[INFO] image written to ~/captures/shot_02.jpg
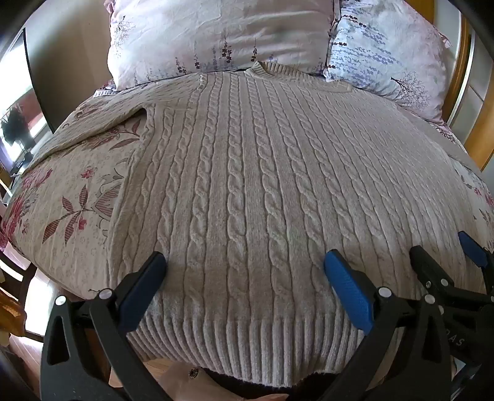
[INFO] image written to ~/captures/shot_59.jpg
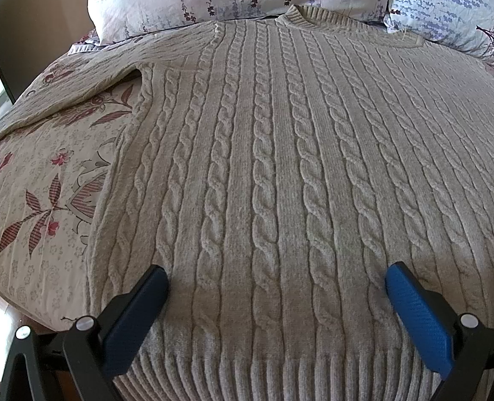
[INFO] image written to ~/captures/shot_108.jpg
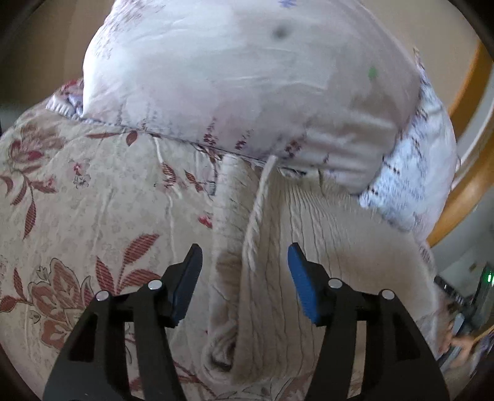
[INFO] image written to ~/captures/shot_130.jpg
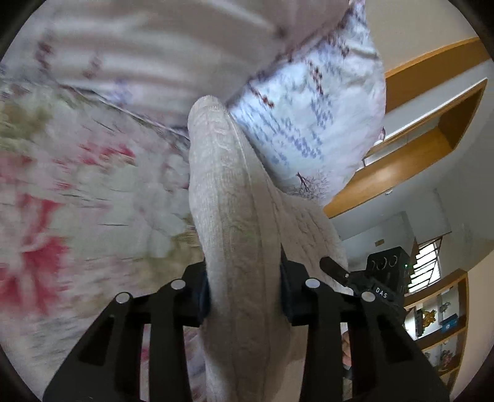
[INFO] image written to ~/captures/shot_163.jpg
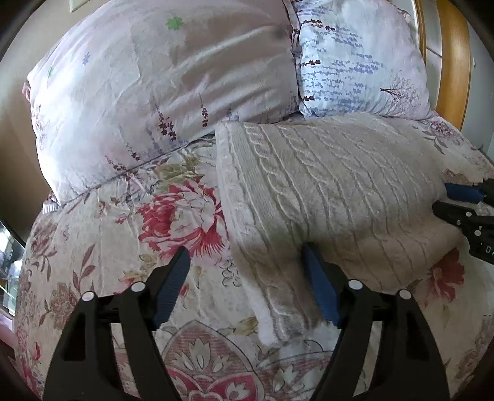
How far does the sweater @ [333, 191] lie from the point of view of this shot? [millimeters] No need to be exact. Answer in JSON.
{"result_mm": 111}
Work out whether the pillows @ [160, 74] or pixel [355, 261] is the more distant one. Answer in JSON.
{"result": "pillows @ [160, 74]"}
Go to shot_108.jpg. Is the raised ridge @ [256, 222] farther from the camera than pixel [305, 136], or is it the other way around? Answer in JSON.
{"result": "pixel [305, 136]"}
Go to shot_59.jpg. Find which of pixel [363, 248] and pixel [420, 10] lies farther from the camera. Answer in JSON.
{"result": "pixel [420, 10]"}
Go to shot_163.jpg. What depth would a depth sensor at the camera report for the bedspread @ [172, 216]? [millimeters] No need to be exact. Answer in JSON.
{"result_mm": 189}
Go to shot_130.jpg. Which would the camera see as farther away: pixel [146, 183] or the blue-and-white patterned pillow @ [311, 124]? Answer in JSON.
{"result": "blue-and-white patterned pillow @ [311, 124]"}
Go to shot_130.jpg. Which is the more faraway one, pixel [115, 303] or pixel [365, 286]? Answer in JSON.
{"result": "pixel [365, 286]"}
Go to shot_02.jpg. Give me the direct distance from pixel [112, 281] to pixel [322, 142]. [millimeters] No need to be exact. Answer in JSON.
{"result_mm": 222}
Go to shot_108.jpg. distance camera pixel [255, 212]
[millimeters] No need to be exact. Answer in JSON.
{"result_mm": 180}
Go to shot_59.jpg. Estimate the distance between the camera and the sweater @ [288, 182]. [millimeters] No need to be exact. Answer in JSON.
{"result_mm": 140}
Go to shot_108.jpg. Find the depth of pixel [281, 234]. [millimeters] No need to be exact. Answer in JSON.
{"result_mm": 189}
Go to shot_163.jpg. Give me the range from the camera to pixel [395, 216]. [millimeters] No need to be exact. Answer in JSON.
{"result_mm": 100}
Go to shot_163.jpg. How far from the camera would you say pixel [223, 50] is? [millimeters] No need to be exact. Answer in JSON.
{"result_mm": 198}
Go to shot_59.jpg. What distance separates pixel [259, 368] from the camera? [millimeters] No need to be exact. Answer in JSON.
{"result_mm": 88}
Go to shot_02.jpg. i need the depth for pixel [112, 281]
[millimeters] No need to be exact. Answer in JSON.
{"result_mm": 94}
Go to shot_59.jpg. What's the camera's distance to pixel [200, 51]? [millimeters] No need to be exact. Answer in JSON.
{"result_mm": 263}
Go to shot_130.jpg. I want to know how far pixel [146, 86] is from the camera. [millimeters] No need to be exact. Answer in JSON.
{"result_mm": 136}
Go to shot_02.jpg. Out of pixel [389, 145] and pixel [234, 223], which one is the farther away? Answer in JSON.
{"result": "pixel [389, 145]"}
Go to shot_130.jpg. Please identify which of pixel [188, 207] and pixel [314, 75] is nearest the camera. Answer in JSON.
{"result": "pixel [188, 207]"}
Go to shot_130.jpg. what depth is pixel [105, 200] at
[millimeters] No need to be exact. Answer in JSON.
{"result_mm": 115}
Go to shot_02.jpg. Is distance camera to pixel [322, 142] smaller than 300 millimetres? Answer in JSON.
{"result": true}
